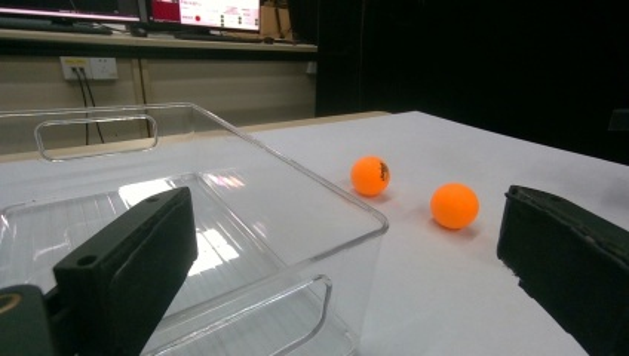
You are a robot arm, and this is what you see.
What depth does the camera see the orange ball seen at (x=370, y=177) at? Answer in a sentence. The camera is separated from the orange ball seen at (x=370, y=177) by 31.5cm.
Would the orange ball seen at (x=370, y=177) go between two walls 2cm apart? No
